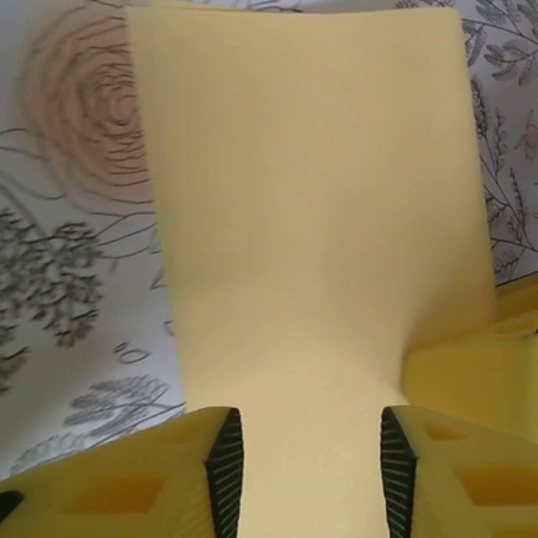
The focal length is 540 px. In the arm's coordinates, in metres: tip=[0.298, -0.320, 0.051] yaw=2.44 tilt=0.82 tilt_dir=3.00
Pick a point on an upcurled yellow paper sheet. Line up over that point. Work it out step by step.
Upcurled yellow paper sheet: at (311, 137)
Spot straight below the gripper: (205, 381)
Offset right in the image ≈ 0.027 m
Offset up in the image ≈ 0.055 m
Image right, in the arm's axes = (cos(yaw), sin(yaw)) = (cos(2.44), sin(2.44)) = (-0.764, 0.645)
Image up, in the arm's axes = (-sin(yaw), cos(yaw)) = (-0.645, -0.764)
Move = offset right · image right + offset up · image up = 0.027 · (-0.764, 0.645) + 0.055 · (-0.645, -0.764) = (-0.056, -0.025) m
Target = tip + move = (0.298, -0.320) + (-0.056, -0.025) = (0.242, -0.345) m
Distance to move = √((-0.056)² + (-0.025)²) = 0.061 m
Lined up already (within 0.02 m)? 0.061 ≥ 0.02, so no
